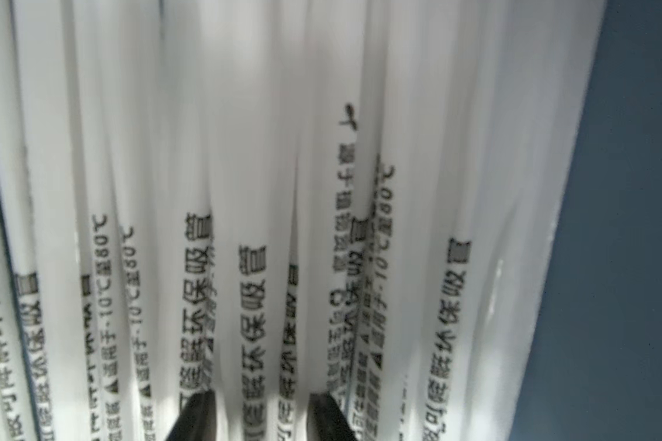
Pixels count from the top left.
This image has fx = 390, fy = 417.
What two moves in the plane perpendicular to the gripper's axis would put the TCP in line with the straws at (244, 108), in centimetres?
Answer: left: 0.7, then up: 6.6
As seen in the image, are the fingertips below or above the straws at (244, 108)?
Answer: below
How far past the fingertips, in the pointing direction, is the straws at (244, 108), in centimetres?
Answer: 1.4
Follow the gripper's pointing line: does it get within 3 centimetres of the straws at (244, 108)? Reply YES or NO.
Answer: NO
